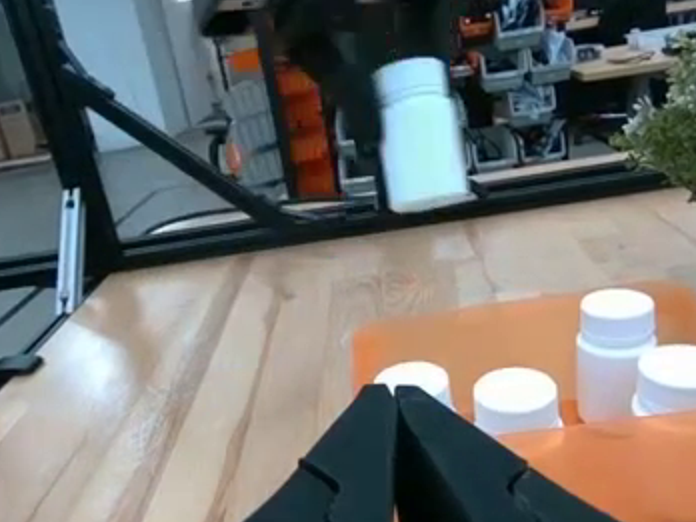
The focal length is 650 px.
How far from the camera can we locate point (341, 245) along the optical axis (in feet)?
2.402

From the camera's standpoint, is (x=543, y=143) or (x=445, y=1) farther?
(x=543, y=143)

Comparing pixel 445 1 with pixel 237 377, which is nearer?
pixel 445 1

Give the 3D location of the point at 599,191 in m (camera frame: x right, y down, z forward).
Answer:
(0.281, -0.078, 0.740)

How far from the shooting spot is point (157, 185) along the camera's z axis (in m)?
3.340

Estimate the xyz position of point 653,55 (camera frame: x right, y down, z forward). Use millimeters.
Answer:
(1108, -748, 2426)

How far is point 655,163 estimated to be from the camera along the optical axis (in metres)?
0.432

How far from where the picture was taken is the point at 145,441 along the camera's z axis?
415mm

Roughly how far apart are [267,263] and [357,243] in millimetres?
103

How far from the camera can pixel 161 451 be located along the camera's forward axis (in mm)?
402

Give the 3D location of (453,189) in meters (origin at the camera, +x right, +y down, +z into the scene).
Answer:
(0.050, -0.034, 0.316)

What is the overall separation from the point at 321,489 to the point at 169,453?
1.189 ft

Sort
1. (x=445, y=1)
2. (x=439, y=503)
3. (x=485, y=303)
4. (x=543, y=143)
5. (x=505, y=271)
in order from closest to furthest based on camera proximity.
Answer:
(x=439, y=503)
(x=445, y=1)
(x=485, y=303)
(x=505, y=271)
(x=543, y=143)

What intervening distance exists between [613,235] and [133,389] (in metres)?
0.460

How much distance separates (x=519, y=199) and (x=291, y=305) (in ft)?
1.015

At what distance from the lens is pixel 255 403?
1.442 ft

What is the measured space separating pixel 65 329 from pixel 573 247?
50.0 cm

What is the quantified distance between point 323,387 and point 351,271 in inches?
8.72

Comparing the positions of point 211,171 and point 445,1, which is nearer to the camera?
point 445,1

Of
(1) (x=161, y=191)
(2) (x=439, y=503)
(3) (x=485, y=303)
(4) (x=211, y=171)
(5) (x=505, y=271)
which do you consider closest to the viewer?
(2) (x=439, y=503)

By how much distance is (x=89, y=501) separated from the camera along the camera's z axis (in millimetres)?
364

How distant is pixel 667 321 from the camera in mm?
351

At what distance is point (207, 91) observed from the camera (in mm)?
4585
